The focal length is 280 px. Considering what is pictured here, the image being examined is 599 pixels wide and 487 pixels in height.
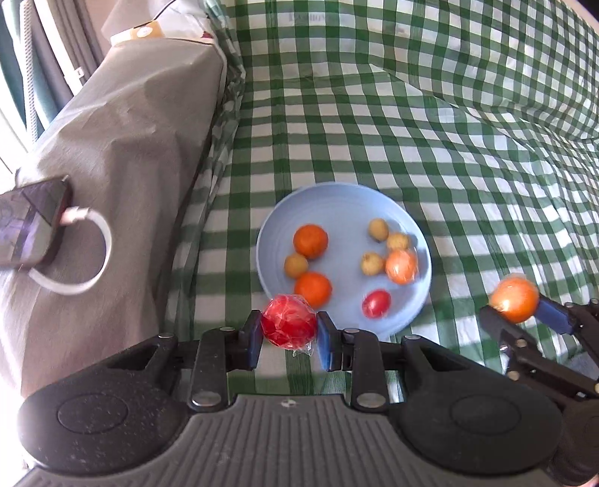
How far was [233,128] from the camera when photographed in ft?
1.318

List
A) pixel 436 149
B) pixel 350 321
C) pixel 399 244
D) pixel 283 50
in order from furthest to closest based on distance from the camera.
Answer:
pixel 283 50 → pixel 436 149 → pixel 399 244 → pixel 350 321

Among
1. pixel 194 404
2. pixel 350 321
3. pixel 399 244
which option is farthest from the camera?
pixel 399 244

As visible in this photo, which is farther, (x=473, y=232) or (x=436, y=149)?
(x=436, y=149)

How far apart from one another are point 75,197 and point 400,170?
421 mm

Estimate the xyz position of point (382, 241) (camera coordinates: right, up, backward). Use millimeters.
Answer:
(101, 3, -329)

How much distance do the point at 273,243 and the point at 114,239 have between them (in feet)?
0.557

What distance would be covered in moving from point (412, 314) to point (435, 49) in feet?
1.822

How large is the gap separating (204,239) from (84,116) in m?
0.209

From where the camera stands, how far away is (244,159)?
1.313ft

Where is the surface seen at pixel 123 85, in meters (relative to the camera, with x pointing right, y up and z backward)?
(-0.205, 0.188, -0.243)

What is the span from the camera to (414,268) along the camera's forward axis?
0.286m

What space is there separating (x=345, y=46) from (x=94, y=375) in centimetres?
61.9

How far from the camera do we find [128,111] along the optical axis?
0.753ft

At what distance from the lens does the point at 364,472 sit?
37 millimetres

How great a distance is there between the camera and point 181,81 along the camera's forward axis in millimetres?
290

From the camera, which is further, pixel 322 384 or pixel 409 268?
pixel 409 268

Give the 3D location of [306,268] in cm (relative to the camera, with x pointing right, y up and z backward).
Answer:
(0.8, -2.6, -29.3)

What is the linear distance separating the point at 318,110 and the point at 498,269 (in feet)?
1.309

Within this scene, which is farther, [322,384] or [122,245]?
[322,384]

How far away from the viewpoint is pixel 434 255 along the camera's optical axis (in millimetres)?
330

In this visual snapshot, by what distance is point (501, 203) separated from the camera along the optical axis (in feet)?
1.257

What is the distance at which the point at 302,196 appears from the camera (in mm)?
340
